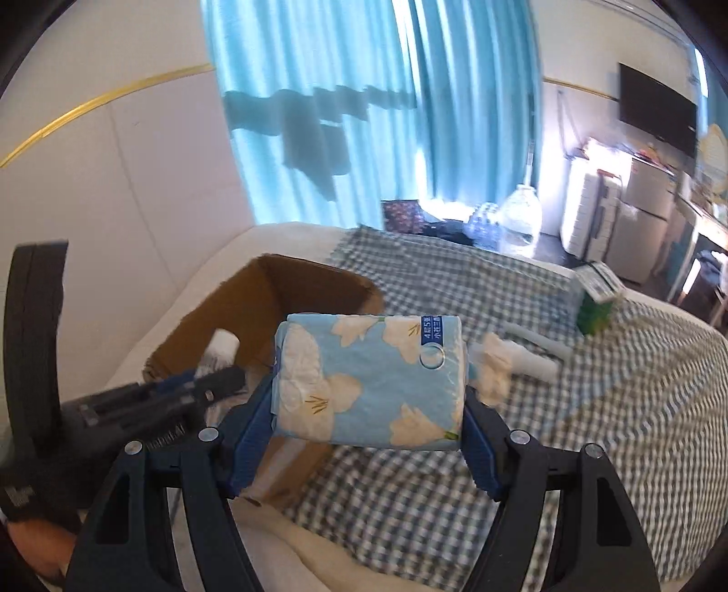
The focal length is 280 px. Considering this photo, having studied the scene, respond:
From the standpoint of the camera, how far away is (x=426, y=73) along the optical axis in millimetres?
1475

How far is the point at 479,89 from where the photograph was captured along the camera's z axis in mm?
1419

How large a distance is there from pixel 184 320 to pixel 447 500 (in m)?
0.410

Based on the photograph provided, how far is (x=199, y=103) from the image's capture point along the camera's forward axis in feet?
1.662

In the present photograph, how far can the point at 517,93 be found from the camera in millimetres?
1289

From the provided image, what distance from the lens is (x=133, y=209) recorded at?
0.472 meters

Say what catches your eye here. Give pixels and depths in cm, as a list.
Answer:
- floral tissue pack (371, 380): 9.5 cm

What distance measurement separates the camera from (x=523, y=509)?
44mm

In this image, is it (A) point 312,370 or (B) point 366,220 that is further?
(B) point 366,220

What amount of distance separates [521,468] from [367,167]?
1489 mm

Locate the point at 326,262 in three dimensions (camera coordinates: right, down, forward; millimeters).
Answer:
(-85, -95, 621)

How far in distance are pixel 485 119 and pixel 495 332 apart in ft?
6.230

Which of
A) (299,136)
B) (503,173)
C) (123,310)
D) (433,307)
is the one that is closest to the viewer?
(433,307)

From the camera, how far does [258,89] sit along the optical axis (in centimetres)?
68.7

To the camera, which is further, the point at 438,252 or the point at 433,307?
the point at 438,252

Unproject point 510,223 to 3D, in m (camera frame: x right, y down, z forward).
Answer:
(0.851, -0.478, 1.434)

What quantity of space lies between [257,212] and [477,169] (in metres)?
1.695

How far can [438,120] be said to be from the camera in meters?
1.714
